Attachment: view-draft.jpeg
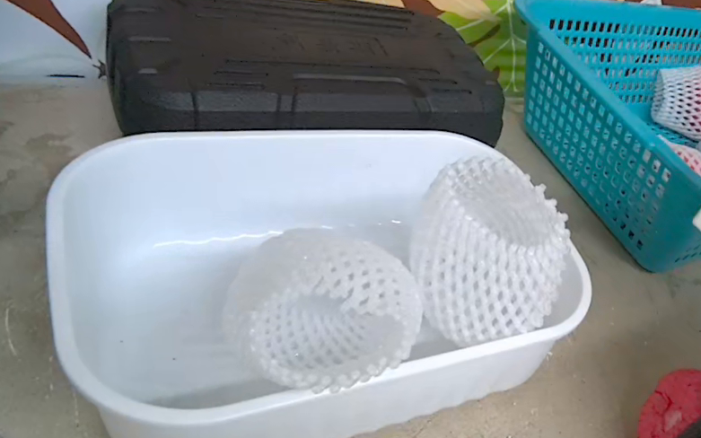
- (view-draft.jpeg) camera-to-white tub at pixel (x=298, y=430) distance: 27 centimetres
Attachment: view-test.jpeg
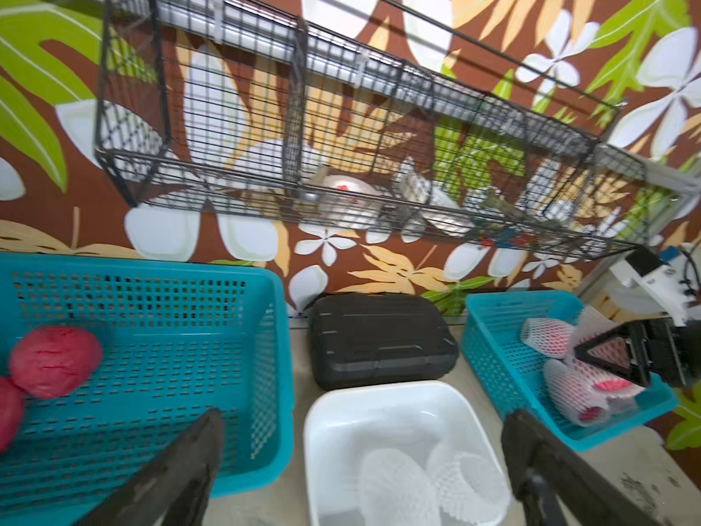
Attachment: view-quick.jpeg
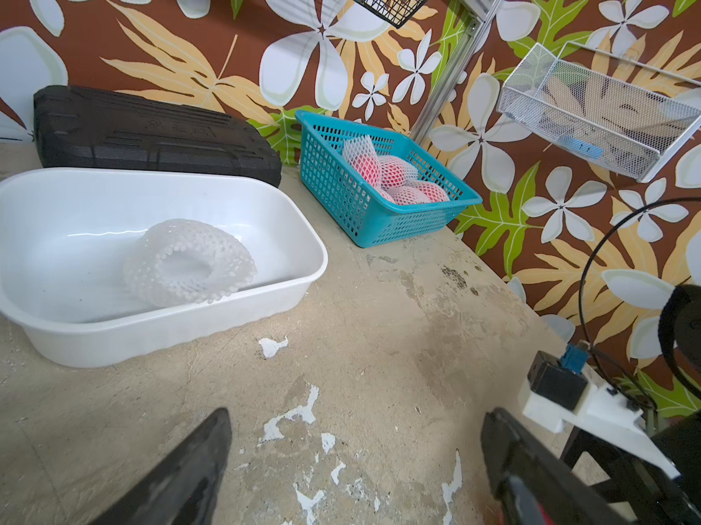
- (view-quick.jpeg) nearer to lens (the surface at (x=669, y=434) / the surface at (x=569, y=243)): the surface at (x=669, y=434)
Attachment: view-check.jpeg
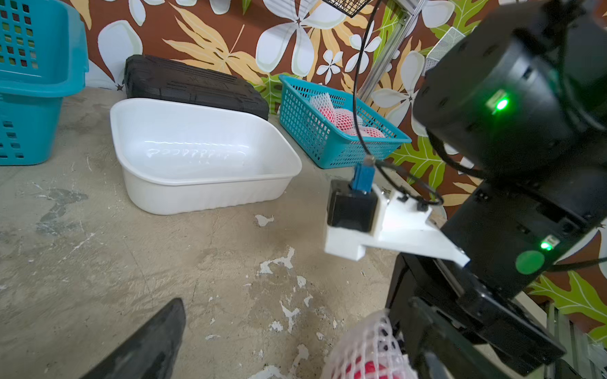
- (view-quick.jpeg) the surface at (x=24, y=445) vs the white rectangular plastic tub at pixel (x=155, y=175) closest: the surface at (x=24, y=445)
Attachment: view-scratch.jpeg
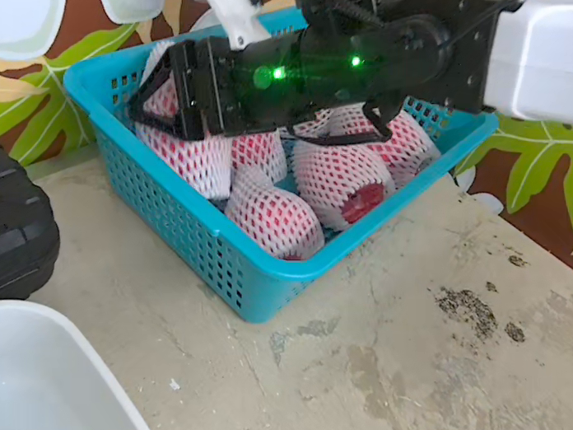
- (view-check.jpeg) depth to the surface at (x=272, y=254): 30 centimetres
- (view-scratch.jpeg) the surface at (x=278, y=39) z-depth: 38 centimetres
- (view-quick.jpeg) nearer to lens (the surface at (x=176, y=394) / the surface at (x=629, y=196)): the surface at (x=176, y=394)
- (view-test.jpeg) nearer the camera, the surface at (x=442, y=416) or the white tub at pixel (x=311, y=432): the white tub at pixel (x=311, y=432)
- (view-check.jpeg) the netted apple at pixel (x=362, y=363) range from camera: 17 centimetres
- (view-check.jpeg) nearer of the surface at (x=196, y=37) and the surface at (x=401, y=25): the surface at (x=196, y=37)
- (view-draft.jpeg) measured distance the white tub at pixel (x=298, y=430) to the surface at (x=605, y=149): 30 centimetres
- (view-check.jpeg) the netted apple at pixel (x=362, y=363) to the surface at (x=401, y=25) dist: 87 centimetres
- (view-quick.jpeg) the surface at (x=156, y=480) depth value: 7 centimetres
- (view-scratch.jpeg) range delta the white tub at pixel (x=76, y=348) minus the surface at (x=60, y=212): -15 centimetres
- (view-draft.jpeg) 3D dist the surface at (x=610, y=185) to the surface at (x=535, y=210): 22 centimetres
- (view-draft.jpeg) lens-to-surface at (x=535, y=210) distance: 26 centimetres
